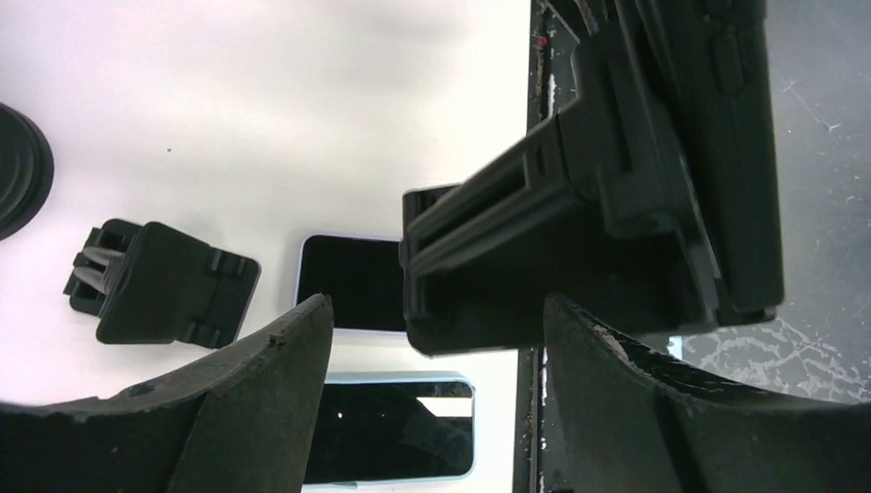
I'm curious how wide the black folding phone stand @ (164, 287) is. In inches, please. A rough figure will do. 3 inches
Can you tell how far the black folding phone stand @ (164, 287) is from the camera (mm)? 262 millimeters
